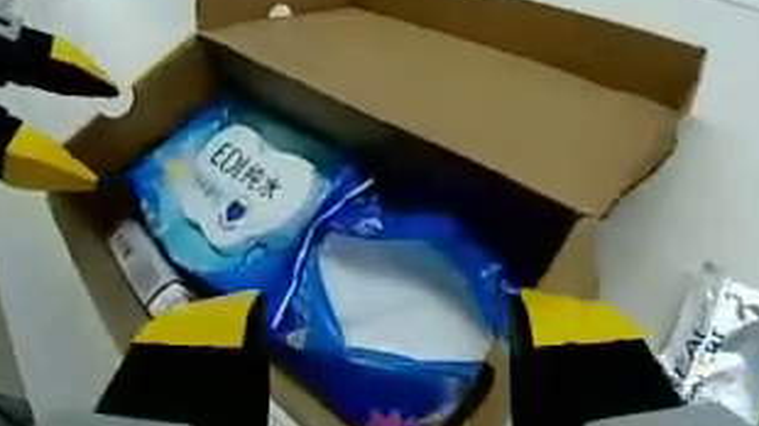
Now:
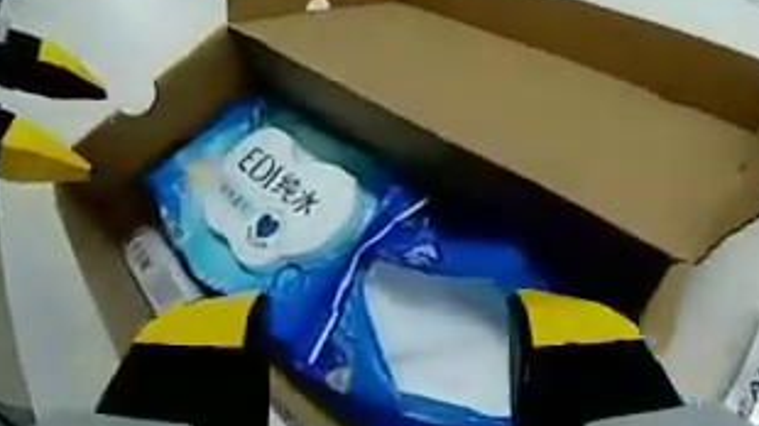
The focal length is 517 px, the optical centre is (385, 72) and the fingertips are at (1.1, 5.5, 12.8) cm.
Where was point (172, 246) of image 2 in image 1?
[152, 234]
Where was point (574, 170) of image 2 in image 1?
[505, 147]
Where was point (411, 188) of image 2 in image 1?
[360, 168]
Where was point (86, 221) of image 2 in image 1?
[77, 220]
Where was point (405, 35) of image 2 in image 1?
[359, 37]
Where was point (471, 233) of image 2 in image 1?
[412, 206]
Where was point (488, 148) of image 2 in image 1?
[428, 130]
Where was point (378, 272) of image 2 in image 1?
[331, 245]
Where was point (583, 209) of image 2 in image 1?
[510, 179]
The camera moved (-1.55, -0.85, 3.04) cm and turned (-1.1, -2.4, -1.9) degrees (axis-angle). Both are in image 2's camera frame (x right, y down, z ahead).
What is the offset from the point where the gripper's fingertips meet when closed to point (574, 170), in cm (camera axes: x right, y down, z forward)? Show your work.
Same point in image 1: (505, 147)
Lens distortion: too large to triangulate
Depth by eye ~ 18.1 cm
Right of the camera ~ 7.0 cm
Down from the camera ~ 3.6 cm
Offset = (right, down, depth) - fingertips = (7.0, 3.6, 18.1) - (1.1, 5.5, 12.8) = (5.9, -1.9, 5.3) cm
If I closed now, would that point be between the fingertips? no
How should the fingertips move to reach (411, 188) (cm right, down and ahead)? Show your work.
Same point in image 1: (360, 168)
Lens distortion: too large to triangulate
Depth by eye ~ 23.5 cm
Right of the camera = (x - centre x) * depth / focal length = (411 - 385) * 23.5 / 517 = 1.2 cm
Down from the camera = (y - centre y) * depth / focal length = (188 - 72) * 23.5 / 517 = 5.3 cm
Offset = (right, down, depth) - fingertips = (1.2, 5.3, 23.5) - (1.1, 5.5, 12.8) = (0.1, -0.2, 10.7) cm
If I closed now, would that point be between the fingertips? no
